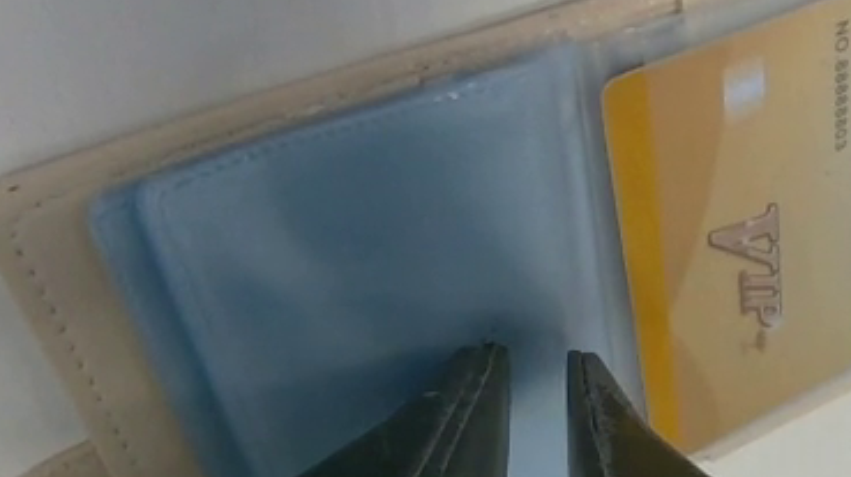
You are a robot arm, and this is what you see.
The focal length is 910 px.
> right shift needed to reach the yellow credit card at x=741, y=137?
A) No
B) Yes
B)
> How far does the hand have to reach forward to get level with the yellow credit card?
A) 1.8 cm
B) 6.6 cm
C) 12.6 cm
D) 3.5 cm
D)
